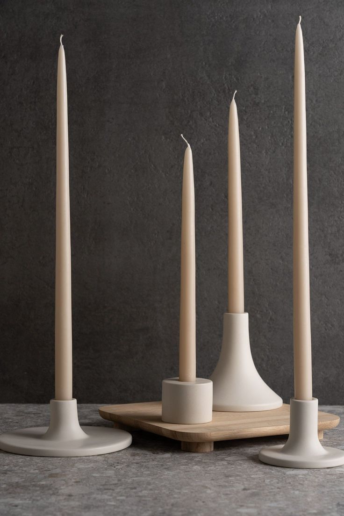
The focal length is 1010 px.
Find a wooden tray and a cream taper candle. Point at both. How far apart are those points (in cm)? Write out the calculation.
Wooden tray: at (208, 430), depth ≈ 120.9 cm
Cream taper candle: at (300, 235), depth ≈ 115.0 cm
Offset in the image plane ≈ 25.5 cm
Depth offset = 120.9 - 115.0 = 5.9 cm
Total distance = sqrt(offset in the image plane^2 + depth offset^2) = sqrt(25.5^2 + 5.9^2) = 26.2 cm
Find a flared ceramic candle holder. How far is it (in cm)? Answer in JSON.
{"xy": [239, 372], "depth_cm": 136.0}
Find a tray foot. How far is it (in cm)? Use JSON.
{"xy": [197, 446], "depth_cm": 123.8}
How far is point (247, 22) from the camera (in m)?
1.66
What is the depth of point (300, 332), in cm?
114.3
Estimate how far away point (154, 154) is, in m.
1.66
